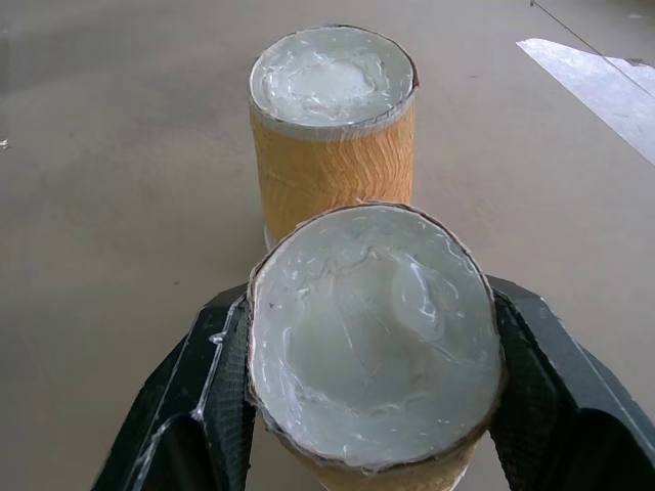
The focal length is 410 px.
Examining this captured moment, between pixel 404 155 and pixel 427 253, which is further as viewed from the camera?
pixel 404 155

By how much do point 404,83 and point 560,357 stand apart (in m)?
0.09

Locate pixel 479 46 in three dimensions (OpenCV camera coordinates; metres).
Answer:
(0.097, -0.122, 0.246)

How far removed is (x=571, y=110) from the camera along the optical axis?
0.22 meters

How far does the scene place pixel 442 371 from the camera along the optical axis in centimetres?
7.5

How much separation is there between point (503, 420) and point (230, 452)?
2.10 inches

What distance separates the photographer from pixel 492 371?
2.88 inches

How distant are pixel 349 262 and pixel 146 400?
0.159ft

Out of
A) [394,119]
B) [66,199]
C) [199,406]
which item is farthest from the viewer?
[66,199]

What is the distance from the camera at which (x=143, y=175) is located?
21.4 centimetres

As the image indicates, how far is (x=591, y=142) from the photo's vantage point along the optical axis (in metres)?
0.20

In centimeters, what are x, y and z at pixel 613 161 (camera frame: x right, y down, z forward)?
(14.5, -4.2, 19.8)

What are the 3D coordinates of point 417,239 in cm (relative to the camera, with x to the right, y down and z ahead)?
(2.1, -0.1, 9.0)

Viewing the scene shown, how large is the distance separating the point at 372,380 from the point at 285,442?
0.02m

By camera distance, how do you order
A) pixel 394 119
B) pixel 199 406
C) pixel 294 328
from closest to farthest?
pixel 199 406, pixel 294 328, pixel 394 119

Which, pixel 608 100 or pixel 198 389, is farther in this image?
pixel 608 100

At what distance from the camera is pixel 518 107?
0.22m

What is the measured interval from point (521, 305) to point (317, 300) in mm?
40

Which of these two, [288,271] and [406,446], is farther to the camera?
[288,271]

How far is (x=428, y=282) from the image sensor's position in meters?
0.09

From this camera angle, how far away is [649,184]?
189mm

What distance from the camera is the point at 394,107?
0.380ft
